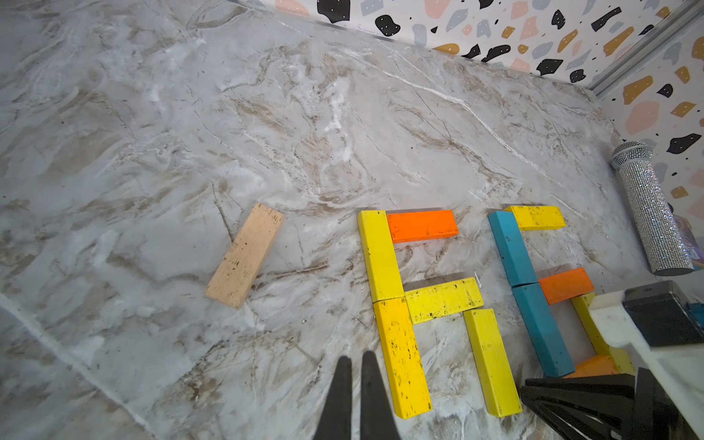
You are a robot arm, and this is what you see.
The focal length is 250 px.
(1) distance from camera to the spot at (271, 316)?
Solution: 0.215 m.
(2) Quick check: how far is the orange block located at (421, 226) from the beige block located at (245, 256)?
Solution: 0.187 m.
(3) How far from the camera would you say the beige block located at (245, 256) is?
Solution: 0.215 m.
